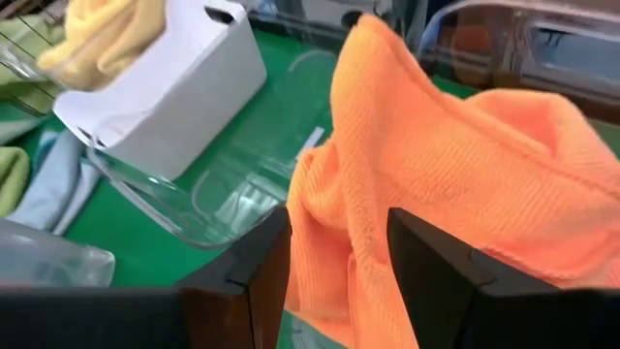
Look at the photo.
Input: From where the fingers are now, what move reaches the yellow towel at column 112, row 27? Give all three directions.
Output: left 233 millimetres, then up 87 millimetres, then forward 292 millimetres
Input: How far does the hand need to go straight ahead to be even with the orange towel at column 468, row 166?
Output: approximately 29 millimetres
Input: The orange towel at column 468, row 166 — left of the gripper or not? True or false?
Output: false
Input: Based on the wrist camera, what up or down move of the end effector aligns it with the orange towel at column 468, row 166?
Output: up 12 millimetres
